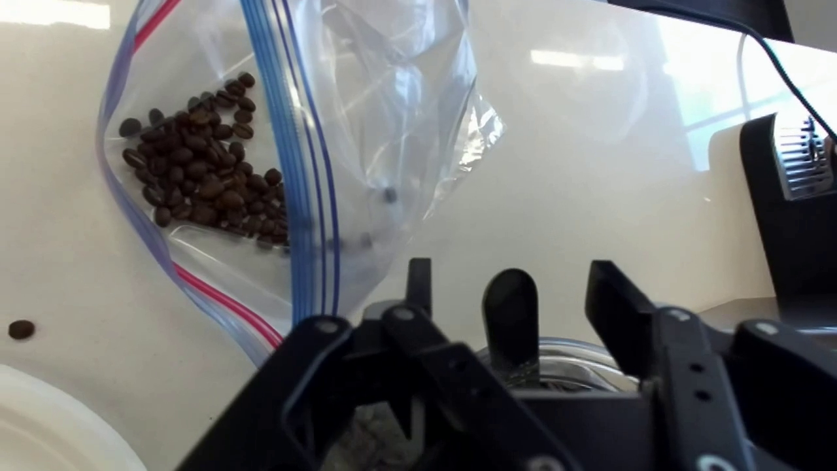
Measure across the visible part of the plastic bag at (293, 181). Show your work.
Physical span ≈ 21.0 cm
Edges: (107, 181), (458, 181)
Span in the image = 458 − 107 = 351 px
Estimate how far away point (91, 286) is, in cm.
21.3
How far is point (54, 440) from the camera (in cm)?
18.8
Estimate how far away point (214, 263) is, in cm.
24.0
